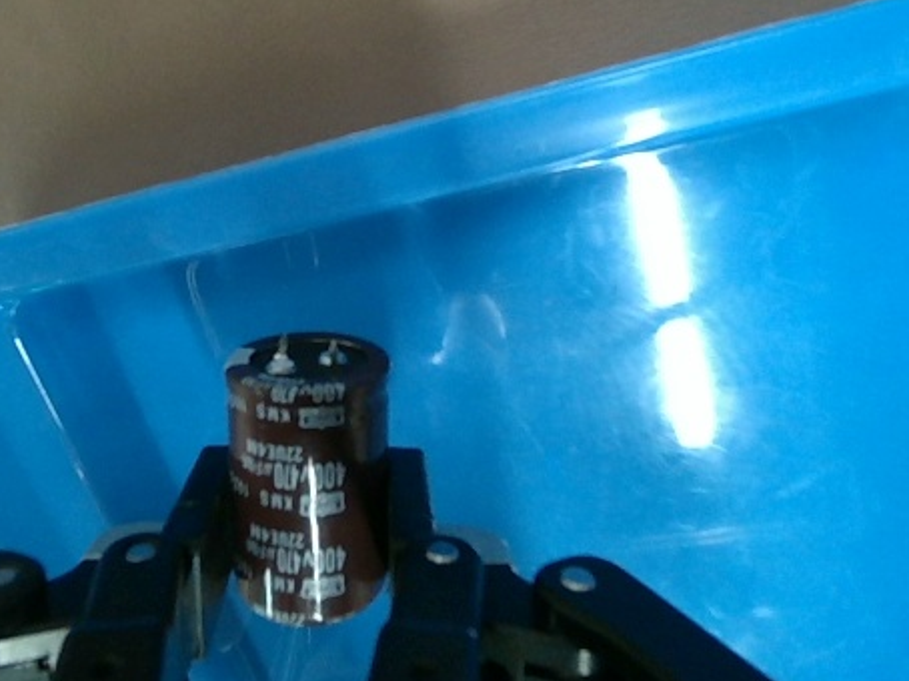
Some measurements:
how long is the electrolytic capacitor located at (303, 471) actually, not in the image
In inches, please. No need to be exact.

2 in

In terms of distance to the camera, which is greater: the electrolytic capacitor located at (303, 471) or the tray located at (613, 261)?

The tray

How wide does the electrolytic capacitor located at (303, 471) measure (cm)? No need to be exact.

3 cm

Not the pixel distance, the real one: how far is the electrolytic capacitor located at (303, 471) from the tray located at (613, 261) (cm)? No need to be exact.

8 cm

